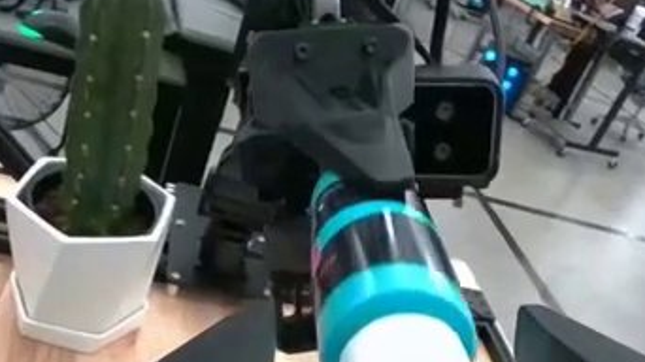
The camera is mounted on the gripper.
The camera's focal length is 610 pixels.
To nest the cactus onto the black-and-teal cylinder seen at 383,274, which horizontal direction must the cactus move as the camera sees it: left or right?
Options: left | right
right
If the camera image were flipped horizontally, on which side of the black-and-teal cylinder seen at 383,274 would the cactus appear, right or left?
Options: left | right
right
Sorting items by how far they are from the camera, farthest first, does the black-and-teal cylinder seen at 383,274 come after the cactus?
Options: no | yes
yes
